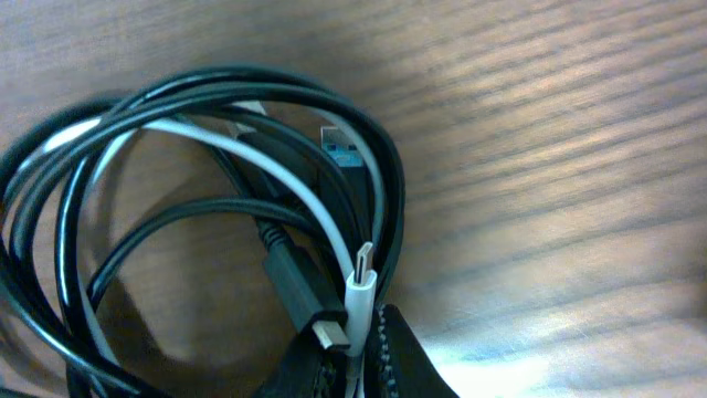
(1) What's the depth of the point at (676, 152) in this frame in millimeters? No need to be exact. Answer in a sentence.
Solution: It's about 108 mm away.
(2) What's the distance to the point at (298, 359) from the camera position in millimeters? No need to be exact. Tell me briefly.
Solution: Close to 66 mm.
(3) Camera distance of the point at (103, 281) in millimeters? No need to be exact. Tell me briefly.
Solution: Maybe 103 mm.
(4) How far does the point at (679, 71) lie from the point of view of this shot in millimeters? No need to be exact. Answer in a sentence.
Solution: That's 108 mm.
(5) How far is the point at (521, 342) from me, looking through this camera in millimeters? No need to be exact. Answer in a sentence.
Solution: The point at (521, 342) sits about 106 mm away.
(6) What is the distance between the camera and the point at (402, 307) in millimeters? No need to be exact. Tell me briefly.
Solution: 107 mm from the camera.
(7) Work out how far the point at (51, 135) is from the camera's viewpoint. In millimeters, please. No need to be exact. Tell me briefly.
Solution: Close to 99 mm.
